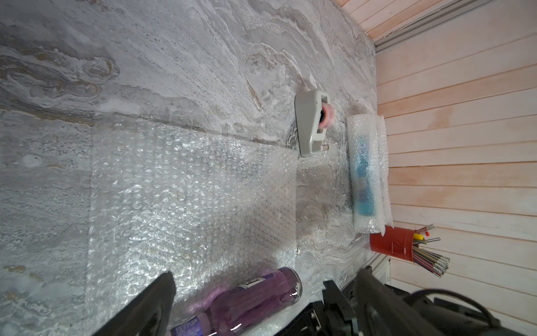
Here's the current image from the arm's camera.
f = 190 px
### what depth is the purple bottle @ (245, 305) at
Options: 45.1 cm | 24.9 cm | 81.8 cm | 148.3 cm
24.9 cm

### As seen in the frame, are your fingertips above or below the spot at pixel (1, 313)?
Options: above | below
above

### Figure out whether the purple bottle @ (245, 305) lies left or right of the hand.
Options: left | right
left

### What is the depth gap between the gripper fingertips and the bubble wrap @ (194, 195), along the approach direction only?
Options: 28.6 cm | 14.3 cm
14.3 cm

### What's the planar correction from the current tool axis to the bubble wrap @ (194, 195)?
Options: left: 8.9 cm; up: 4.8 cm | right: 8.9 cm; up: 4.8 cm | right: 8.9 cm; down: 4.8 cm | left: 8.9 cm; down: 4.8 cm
left: 8.9 cm; down: 4.8 cm

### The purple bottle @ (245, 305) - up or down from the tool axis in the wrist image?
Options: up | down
down

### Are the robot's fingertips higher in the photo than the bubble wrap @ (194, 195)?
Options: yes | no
no

